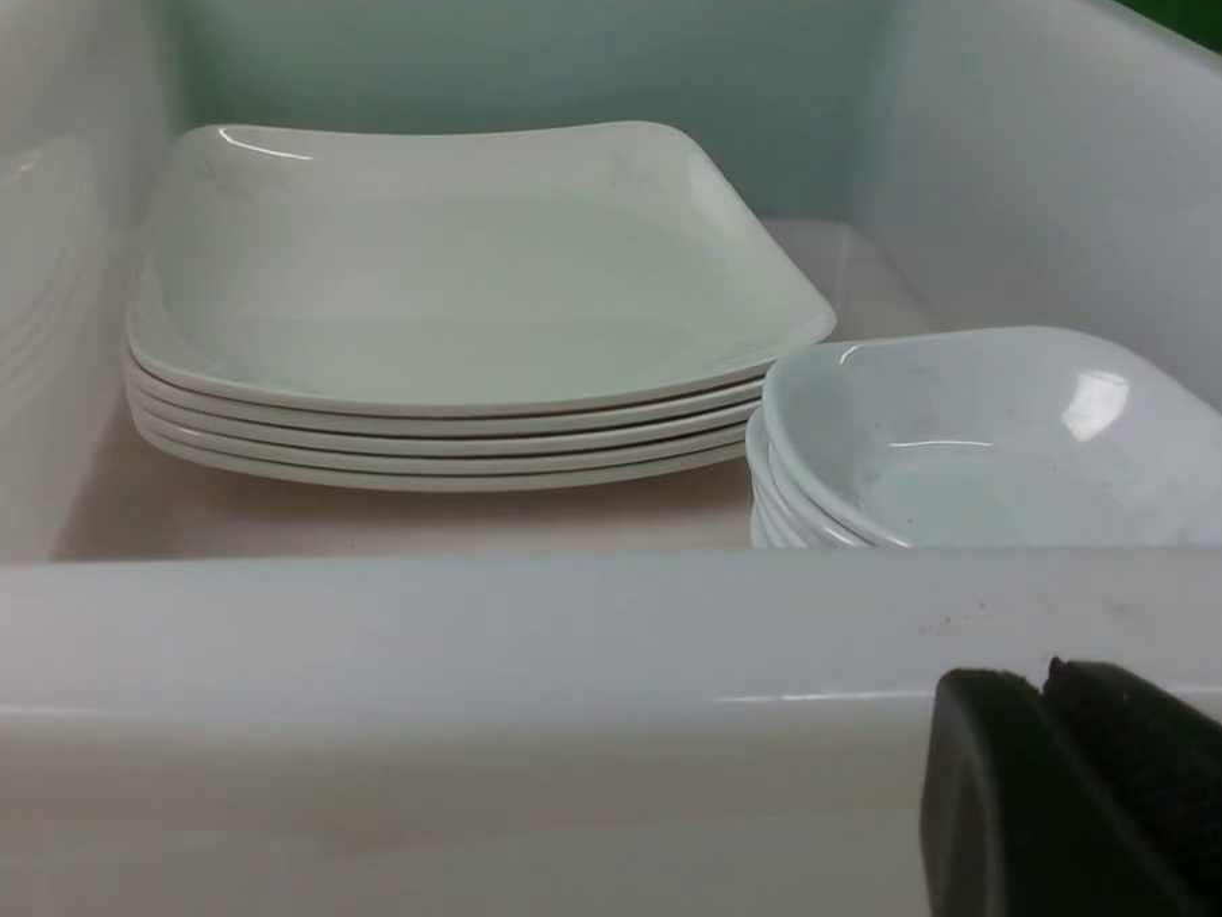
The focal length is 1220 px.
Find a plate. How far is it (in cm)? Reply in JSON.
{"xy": [539, 270], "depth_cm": 46.6}
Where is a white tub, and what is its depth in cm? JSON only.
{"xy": [492, 729], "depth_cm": 10.6}
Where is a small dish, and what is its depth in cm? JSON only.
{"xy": [983, 435], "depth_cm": 34.3}
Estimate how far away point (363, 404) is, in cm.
32.9
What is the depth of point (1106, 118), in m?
0.393
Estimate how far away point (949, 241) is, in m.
0.493
